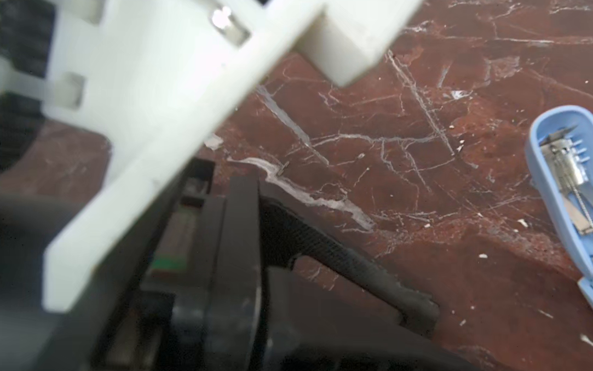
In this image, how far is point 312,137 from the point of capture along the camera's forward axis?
0.256m

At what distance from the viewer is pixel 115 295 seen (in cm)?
6.5

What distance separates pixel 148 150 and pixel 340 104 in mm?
219

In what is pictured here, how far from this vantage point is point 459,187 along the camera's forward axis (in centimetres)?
18.1

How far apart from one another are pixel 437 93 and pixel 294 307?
21.3cm

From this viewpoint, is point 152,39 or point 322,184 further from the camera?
point 322,184

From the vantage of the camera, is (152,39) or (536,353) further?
(536,353)

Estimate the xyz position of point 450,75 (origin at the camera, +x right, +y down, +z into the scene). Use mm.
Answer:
(111, -74, 253)

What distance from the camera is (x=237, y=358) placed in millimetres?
67

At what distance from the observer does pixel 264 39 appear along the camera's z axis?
0.065 meters

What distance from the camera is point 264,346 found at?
66 millimetres

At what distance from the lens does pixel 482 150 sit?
0.193 m

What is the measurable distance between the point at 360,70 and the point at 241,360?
54 mm

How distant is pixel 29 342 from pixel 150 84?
0.157ft

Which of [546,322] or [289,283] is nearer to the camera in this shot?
[289,283]

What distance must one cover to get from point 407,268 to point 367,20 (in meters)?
0.119

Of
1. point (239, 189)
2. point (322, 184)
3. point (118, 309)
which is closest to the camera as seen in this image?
point (118, 309)

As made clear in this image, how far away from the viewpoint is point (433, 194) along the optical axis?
184mm

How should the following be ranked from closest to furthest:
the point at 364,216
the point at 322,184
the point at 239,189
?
the point at 239,189, the point at 364,216, the point at 322,184

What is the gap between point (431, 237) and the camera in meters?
0.167

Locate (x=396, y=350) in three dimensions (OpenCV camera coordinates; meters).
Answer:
(0.023, 0.036, 0.082)

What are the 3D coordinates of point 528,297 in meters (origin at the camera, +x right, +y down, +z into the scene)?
(0.092, 0.042, 0.130)
